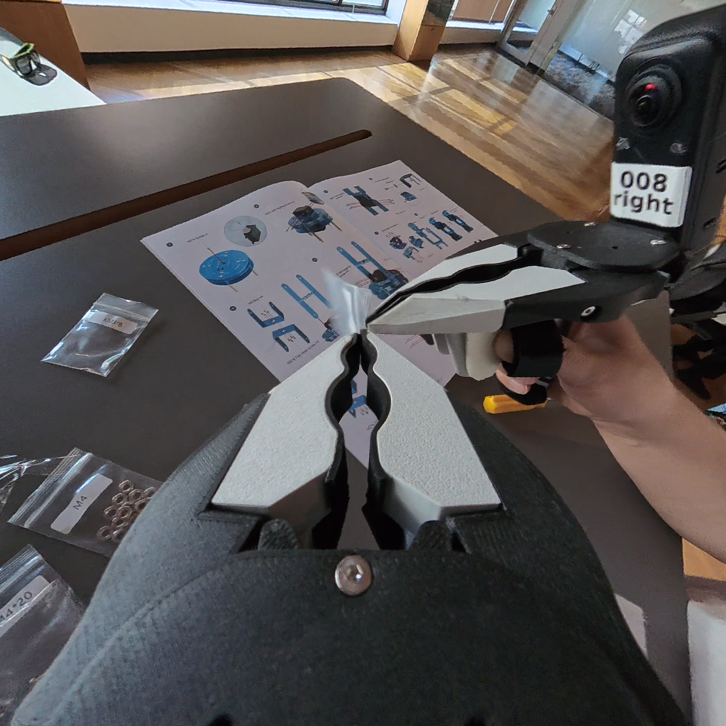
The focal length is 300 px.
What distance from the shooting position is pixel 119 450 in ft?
0.615

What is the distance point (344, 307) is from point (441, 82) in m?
6.456

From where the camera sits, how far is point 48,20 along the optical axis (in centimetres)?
174.5

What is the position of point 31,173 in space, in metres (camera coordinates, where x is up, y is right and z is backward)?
(0.170, -0.299, -0.274)

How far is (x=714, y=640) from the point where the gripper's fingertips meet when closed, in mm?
344

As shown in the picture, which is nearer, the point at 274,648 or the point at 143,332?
the point at 274,648

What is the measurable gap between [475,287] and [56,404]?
0.257 meters

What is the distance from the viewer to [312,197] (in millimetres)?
356

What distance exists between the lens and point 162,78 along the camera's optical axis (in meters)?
2.462

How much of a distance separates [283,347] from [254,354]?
24 millimetres

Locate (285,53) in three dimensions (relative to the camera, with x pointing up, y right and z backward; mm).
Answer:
(3567, -891, -3510)

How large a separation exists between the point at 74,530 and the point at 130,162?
1.144 ft

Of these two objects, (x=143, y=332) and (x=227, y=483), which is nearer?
(x=227, y=483)

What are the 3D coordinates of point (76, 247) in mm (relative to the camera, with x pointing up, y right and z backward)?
(95, -235, -250)

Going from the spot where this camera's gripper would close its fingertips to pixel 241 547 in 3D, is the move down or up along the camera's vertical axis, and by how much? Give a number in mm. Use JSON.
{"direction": "down", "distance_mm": 49}

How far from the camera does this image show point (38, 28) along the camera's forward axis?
1737 mm

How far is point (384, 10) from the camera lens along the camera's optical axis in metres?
4.660

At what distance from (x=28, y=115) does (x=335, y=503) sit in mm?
486

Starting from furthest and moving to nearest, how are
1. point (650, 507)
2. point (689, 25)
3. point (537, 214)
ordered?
point (537, 214), point (650, 507), point (689, 25)

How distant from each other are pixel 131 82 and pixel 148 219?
3241mm

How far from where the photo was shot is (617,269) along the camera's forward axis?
0.470ft

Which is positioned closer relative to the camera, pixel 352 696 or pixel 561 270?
pixel 352 696

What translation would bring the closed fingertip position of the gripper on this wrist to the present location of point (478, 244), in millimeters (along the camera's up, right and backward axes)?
(60, 74, -40)

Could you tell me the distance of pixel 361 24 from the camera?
4024 millimetres

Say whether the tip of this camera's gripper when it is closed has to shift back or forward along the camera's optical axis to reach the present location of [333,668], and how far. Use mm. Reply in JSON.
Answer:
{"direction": "back", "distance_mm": 112}

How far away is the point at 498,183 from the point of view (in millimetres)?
576

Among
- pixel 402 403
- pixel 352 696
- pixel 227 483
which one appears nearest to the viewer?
pixel 352 696
